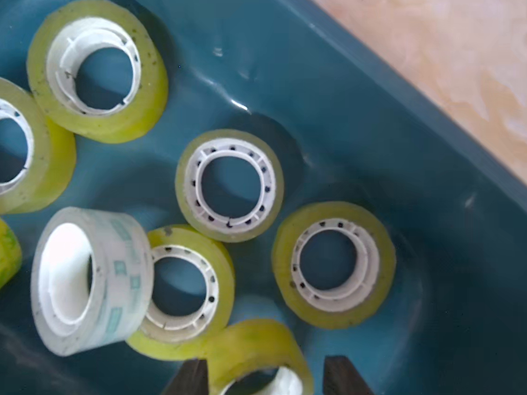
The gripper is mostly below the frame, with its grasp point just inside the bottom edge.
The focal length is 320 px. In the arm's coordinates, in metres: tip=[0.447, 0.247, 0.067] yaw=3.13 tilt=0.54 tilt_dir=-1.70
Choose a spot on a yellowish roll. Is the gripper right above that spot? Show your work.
Yellowish roll: at (259, 341)
Going straight down, the gripper lands at: (257, 363)
Error right in the image ≈ 0.001 m
Error up in the image ≈ 0.006 m
Image right, in the arm's axes = (cos(yaw), sin(yaw)) = (cos(3.13), sin(3.13)) = (-1.000, 0.012)
Image up, in the arm's axes = (-sin(yaw), cos(yaw)) = (-0.012, -1.000)
Move = error right × image right + error up × image up = 0.001 × (-1.000, 0.012) + 0.006 × (-0.012, -1.000) = (-0.001, -0.006) m
Target = tip + move = (0.447, 0.247) + (-0.001, -0.006) = (0.446, 0.241) m
Length of the move = √((-0.001)² + (-0.006)²) = 0.006 m
Lined up (within 0.02 m)? 0.006 < 0.02, so yes
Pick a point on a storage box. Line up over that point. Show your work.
Storage box: at (441, 162)
Going straight down, the gripper lands at: (257, 363)
Error right in the image ≈ 0.052 m
Error up in the image ≈ 0.063 m
Image right, in the arm's axes = (cos(yaw), sin(yaw)) = (cos(3.13), sin(3.13)) = (-1.000, 0.012)
Image up, in the arm's axes = (-sin(yaw), cos(yaw)) = (-0.012, -1.000)
Move = error right × image right + error up × image up = 0.052 × (-1.000, 0.012) + 0.063 × (-0.012, -1.000) = (-0.053, -0.062) m
Target = tip + move = (0.447, 0.247) + (-0.053, -0.062) = (0.394, 0.185) m
Length of the move = √((-0.053)² + (-0.062)²) = 0.082 m
Lined up to begin with (within 0.02 m)? 0.082 ≥ 0.02, so no
